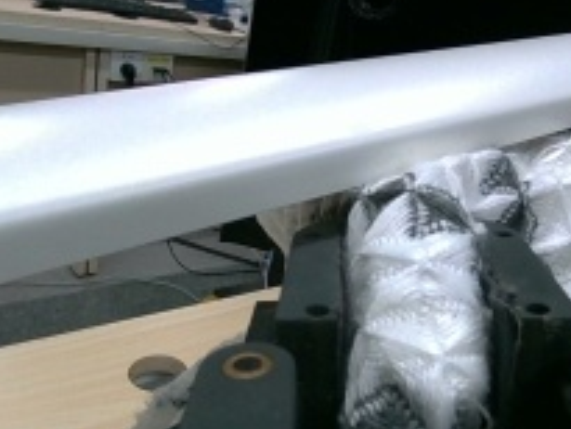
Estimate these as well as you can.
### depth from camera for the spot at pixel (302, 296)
Approximately 0.082 metres.

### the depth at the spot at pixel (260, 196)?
It's roughly 0.090 metres from the lens.

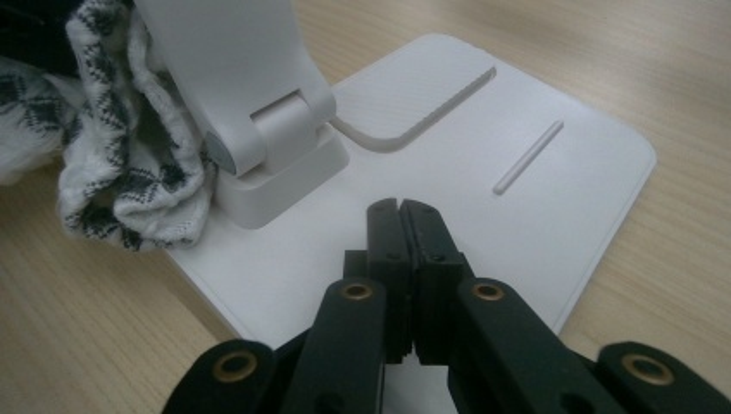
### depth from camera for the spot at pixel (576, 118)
Approximately 0.160 metres.

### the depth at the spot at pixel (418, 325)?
It's roughly 0.076 metres from the lens.

